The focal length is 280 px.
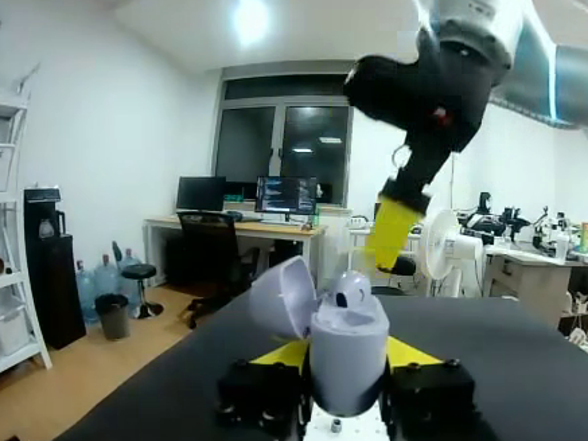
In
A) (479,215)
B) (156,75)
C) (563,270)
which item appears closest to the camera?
(563,270)

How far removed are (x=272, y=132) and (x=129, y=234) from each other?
1.913 meters

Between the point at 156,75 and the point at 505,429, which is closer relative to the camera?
the point at 505,429

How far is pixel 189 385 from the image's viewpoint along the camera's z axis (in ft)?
0.931

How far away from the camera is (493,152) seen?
2.279m

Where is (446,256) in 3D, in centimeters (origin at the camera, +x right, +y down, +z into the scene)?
(65.5, 15.4, 109.5)

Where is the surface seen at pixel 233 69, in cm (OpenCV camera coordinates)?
(-84.1, -190.6, 319.3)

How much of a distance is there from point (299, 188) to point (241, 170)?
1081mm

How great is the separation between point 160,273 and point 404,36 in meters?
3.352

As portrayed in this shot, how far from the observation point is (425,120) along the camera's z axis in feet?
0.594

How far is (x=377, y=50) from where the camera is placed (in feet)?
7.878

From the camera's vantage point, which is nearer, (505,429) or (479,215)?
(505,429)

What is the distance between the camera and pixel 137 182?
2.413 m

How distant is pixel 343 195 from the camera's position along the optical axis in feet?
9.711

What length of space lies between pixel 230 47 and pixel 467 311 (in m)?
3.037

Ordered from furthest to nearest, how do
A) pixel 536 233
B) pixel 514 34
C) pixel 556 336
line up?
pixel 536 233 > pixel 556 336 > pixel 514 34

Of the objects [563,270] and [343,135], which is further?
[343,135]

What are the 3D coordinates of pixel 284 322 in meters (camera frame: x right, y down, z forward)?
(-0.004, 0.036, 0.098)

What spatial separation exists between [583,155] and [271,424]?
12.265 feet

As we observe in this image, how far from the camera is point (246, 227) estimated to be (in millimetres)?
2275

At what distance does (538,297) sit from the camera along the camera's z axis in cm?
107.4

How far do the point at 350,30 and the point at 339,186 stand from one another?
162.5 centimetres

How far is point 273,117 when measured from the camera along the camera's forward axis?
10.434 feet
